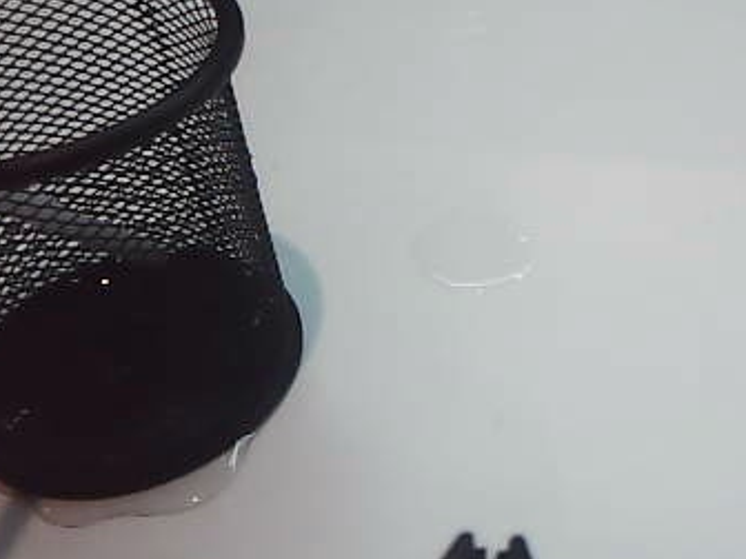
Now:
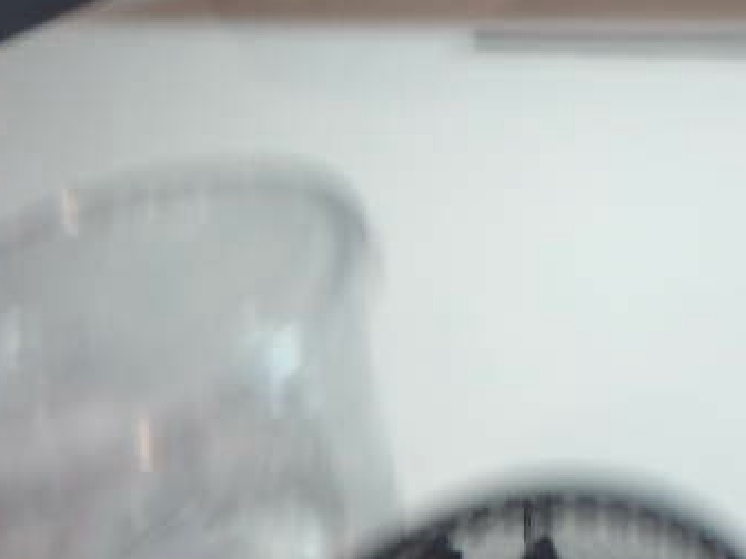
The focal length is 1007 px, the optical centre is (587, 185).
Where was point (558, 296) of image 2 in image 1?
out of view
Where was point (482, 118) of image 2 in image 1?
out of view
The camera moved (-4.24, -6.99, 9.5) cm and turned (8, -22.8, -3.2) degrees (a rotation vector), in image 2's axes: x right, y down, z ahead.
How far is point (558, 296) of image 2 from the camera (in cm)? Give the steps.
In image 1: out of view, so can't triangulate
Depth by eye ≈ 41.9 cm
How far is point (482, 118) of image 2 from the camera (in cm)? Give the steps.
In image 1: out of view, so can't triangulate
Depth by eye ≈ 59.5 cm
